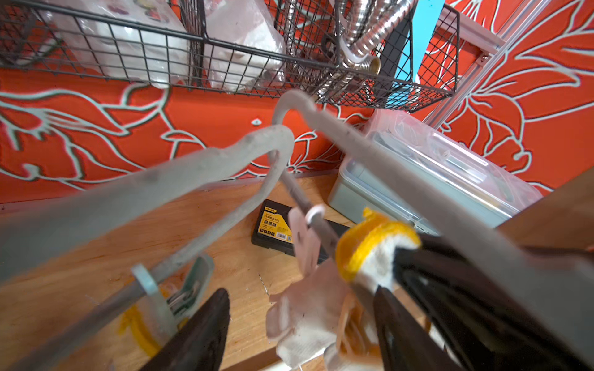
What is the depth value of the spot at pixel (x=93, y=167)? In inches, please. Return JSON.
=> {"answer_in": 13.3}
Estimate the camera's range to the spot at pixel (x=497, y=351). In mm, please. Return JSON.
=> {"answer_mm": 89}
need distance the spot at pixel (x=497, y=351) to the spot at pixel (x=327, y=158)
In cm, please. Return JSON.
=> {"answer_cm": 51.5}
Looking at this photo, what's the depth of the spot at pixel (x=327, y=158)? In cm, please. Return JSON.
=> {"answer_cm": 58.9}
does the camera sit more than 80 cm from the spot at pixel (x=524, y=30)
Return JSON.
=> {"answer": false}
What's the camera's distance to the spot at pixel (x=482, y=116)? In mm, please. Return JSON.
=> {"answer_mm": 570}
